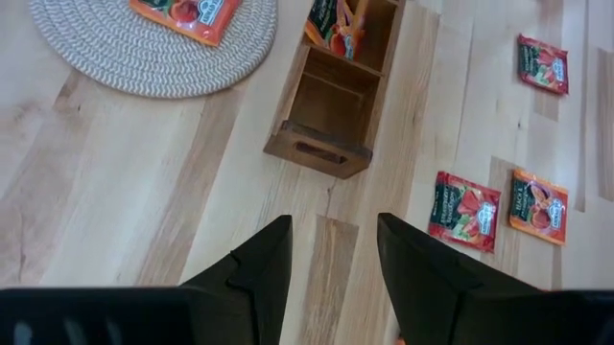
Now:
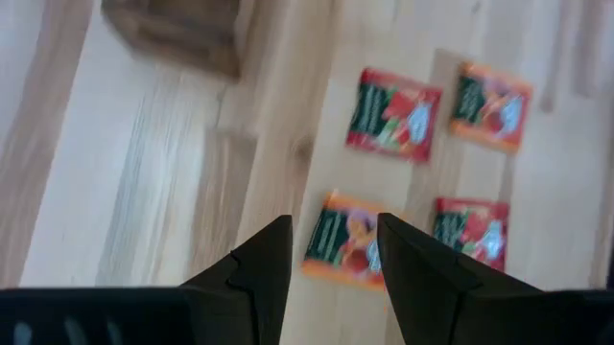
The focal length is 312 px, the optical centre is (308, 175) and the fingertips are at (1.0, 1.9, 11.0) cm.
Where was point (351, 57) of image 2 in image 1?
[428, 163]
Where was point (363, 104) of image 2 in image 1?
[440, 201]
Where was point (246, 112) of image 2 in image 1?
[350, 204]
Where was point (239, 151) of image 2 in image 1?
[343, 238]
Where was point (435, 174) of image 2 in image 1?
[498, 262]
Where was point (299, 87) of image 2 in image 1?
[390, 185]
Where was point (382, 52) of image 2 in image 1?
[451, 159]
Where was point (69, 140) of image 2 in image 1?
[208, 224]
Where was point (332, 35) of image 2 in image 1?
[414, 145]
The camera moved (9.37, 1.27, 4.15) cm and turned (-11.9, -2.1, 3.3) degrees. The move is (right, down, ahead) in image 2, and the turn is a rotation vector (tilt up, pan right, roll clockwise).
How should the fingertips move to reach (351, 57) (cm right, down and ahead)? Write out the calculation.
In image 1: (428, 163)
Lens distortion: small
With the camera's turn undone = (428, 163) rotated by (11.9, 2.1, -3.3) degrees = (443, 88)
Parallax in x = 443 − 351 = 92 px
Pixels from centre = 443 − 308 = 135 px
Depth = (focal length × move right − pixels from centre × move ahead) ÷ parallax = (312 × 9.37 − 135 × 4.15) ÷ 92 = (2923.44 − 560.25) ÷ 92 = 2363.19 ÷ 92 = 25.7 cm
Right of the camera = (x − centre x) × depth ÷ focal length = (351 − 308) × 25.7 ÷ 312 = 3.5 cm
Down from the camera = (y − centre y) × depth ÷ focal length = (57 − 175) × 25.7 ÷ 312 = -9.7 cm
Offset = (right, down, depth) − fingertips = (3.5, -9.7, 25.7) − (1.0, 1.9, 11.0) = (2.5, -11.6, 14.7) cm
Would closing now pinch that exact spot? no
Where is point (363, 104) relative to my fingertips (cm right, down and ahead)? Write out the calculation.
In image 1: (440, 201)
Lens distortion: small
With the camera's turn undone = (440, 201) rotated by (11.9, 2.1, -3.3) degrees = (454, 128)
Parallax in x = 454 − 363 = 91 px
Pixels from centre = 454 − 308 = 146 px
Depth = (focal length × move right − pixels from centre × move ahead) ÷ parallax = (312 × 9.37 − 146 × 4.15) ÷ 91 = (2923.44 − 605.9) ÷ 91 = 2317.54 ÷ 91 = 25.5 cm
Right of the camera = (x − centre x) × depth ÷ focal length = (363 − 308) × 25.5 ÷ 312 = 4.5 cm
Down from the camera = (y − centre y) × depth ÷ focal length = (104 − 175) × 25.5 ÷ 312 = -5.8 cm
Offset = (right, down, depth) − fingertips = (4.5, -5.8, 25.5) − (1.0, 1.9, 11.0) = (3.5, -7.7, 14.5) cm
Would closing now pinch that exact spot? no
